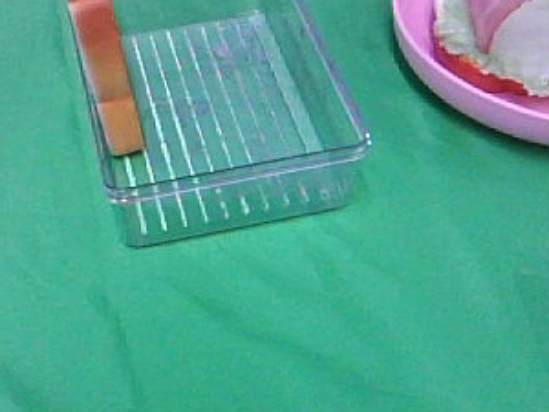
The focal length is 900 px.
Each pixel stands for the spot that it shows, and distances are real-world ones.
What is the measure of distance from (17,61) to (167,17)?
0.098 m

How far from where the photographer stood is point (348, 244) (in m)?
0.463

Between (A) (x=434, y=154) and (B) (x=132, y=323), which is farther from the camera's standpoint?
(A) (x=434, y=154)

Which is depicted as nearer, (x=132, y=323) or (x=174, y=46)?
(x=132, y=323)

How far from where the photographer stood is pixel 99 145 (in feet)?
1.506

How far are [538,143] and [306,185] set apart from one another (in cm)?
14.3

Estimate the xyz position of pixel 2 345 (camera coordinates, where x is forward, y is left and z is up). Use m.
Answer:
(0.415, 0.128, -0.065)

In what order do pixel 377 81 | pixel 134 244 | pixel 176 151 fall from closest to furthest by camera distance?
pixel 134 244
pixel 176 151
pixel 377 81

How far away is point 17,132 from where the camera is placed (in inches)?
20.04

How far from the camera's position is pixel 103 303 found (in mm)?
434

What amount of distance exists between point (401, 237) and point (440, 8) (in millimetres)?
162

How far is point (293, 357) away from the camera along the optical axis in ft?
1.368

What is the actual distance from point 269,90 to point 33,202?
15.5cm

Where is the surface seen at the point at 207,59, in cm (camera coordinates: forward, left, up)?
(55.5, 4.1, 9.0)

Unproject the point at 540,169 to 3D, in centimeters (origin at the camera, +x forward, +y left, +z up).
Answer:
(50.2, -14.2, 2.0)

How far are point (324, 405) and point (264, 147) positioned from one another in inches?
6.36

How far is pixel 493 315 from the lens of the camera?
17.23 inches

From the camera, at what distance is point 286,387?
407 mm

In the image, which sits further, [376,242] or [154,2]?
[154,2]

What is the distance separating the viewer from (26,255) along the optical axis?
45.1 cm

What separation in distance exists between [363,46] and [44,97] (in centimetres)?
19.8

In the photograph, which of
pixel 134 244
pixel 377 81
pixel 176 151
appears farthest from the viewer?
pixel 377 81

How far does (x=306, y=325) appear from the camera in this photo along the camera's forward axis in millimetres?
429
